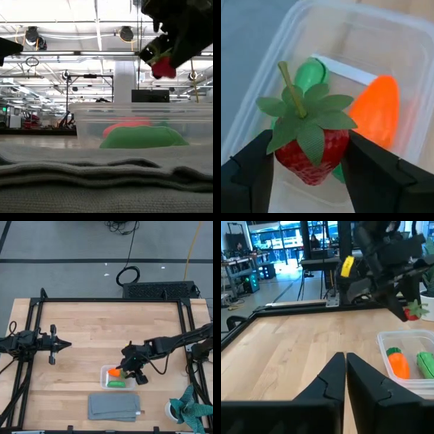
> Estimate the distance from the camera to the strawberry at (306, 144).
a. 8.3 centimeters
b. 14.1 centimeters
a. 8.3 centimeters
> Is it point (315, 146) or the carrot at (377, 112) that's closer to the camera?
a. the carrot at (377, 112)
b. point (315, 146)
b. point (315, 146)
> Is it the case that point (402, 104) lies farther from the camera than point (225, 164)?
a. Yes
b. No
a. Yes
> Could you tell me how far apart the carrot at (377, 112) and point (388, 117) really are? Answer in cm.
0.8 centimeters.
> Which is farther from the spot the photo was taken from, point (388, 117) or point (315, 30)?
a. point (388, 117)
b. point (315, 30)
b. point (315, 30)
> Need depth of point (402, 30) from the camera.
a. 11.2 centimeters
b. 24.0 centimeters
b. 24.0 centimeters
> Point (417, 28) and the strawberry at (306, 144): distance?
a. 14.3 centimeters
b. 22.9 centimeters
a. 14.3 centimeters
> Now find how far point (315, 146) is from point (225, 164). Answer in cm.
3.1 centimeters.
